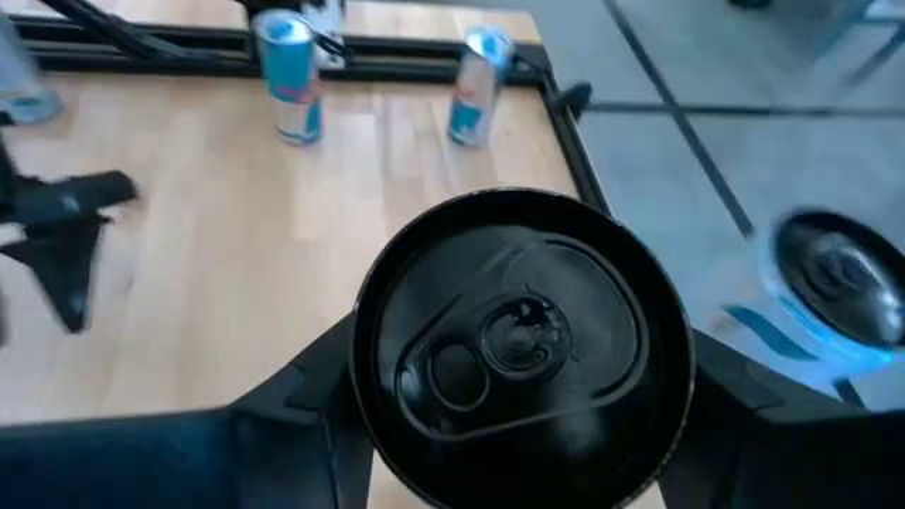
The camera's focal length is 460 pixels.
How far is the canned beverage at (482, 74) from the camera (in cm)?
51.0
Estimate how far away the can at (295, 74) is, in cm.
45.1
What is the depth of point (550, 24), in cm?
239.1
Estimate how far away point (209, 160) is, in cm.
49.6
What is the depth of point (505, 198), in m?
0.09
